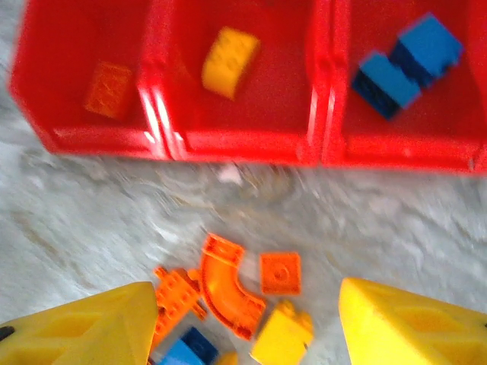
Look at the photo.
The lateral move that lines the hand up with the red containers near (243, 144) is 1 mm left.
Projected onto the approach axis, the distance from the fingertips to the red containers near (243, 144) comes to 152 mm.
